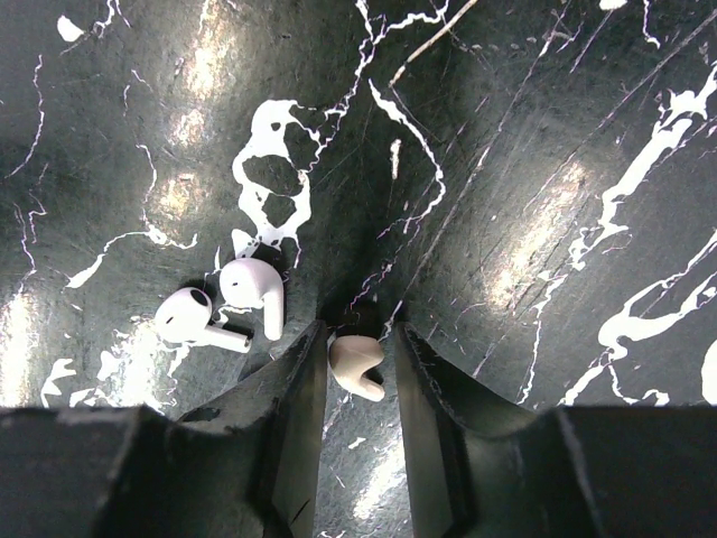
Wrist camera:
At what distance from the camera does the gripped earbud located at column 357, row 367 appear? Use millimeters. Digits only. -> 147
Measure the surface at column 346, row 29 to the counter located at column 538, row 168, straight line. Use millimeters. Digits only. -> 65
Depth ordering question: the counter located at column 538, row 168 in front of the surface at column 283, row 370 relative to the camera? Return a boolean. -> False
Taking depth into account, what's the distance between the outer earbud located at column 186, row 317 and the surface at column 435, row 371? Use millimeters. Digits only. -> 84
